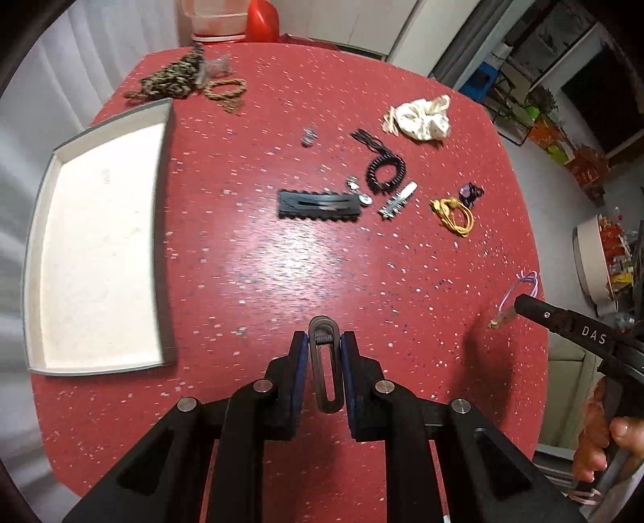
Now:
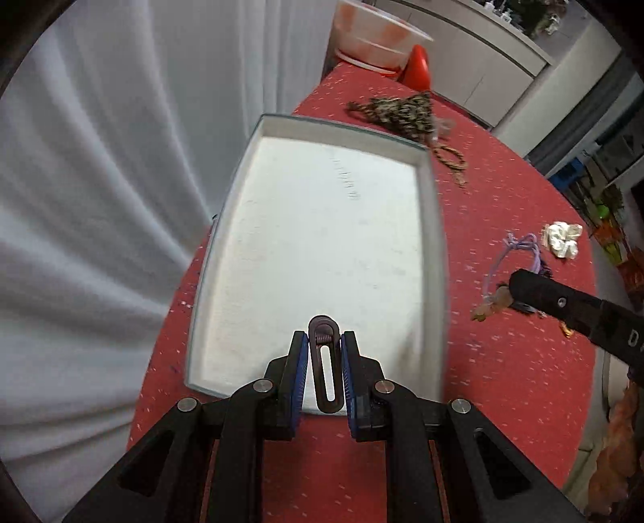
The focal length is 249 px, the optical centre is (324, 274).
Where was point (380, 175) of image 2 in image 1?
[134, 148]
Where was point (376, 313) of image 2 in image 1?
[119, 279]
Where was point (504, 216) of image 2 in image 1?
[304, 117]
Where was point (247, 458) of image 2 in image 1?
on the gripper
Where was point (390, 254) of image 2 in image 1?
[130, 218]
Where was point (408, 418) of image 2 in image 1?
on the gripper
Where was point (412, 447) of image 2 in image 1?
on the gripper
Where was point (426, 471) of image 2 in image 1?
on the gripper
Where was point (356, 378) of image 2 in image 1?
on the gripper
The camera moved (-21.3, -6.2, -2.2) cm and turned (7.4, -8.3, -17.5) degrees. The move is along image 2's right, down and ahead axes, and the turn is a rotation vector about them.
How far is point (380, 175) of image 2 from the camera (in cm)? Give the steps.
Same point in image 1: (134, 148)
Lens distortion: too large to triangulate
Depth by eye: about 27.9 cm
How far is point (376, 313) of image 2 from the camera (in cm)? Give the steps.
Same point in image 1: (119, 279)
Lens distortion: too large to triangulate
Depth by eye: about 22.8 cm
